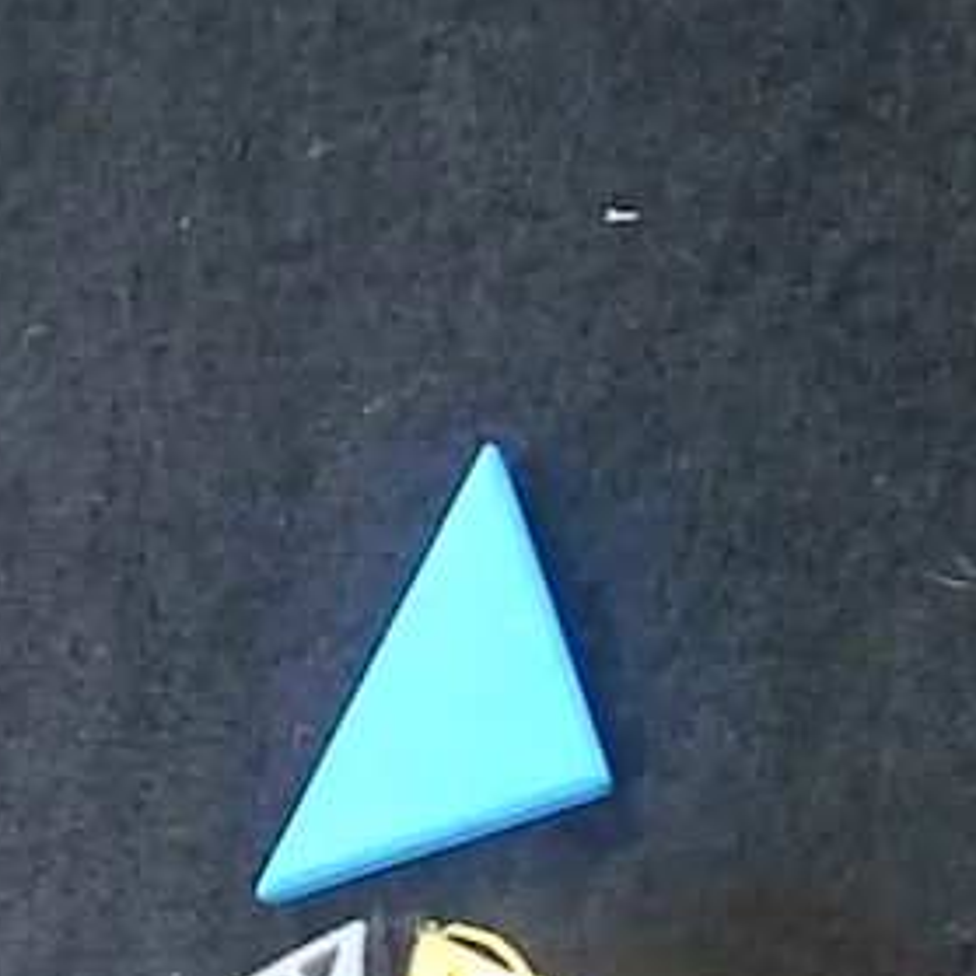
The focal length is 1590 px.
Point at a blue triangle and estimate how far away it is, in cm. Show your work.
Location: (453, 683)
Edges: (370, 669), (606, 791)
Size in the image = √((606 - 370)² + (791 - 669)²) = 266 px
Actual size ≈ 2.4 cm
Depth = focal length × actual size / size in the image = 1590 × 2.4 / 266 = 14.3 cm
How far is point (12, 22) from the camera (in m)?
0.172
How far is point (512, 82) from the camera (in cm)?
16.0
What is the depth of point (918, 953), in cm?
13.8
